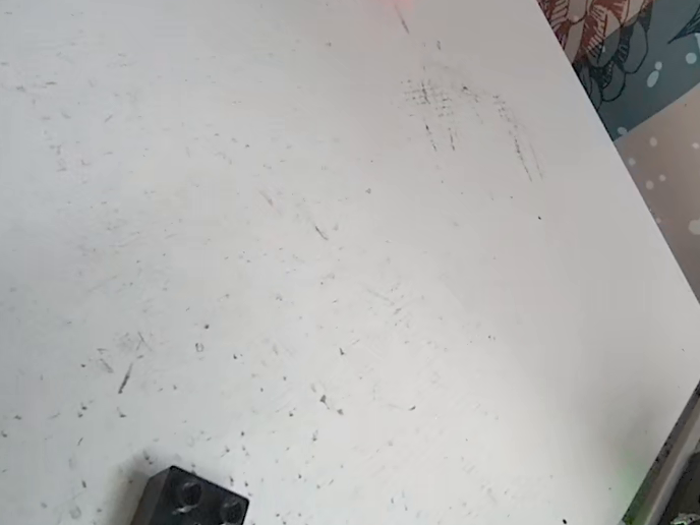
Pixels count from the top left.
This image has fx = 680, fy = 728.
What's nearer the camera in this picture, pixel (474, 344) or pixel (380, 20)?
pixel (474, 344)
Pixel (524, 482) — depth in cm?
37.1cm
Guess how far pixel (279, 134) is from the lens. Report lengths in cm.
36.0cm
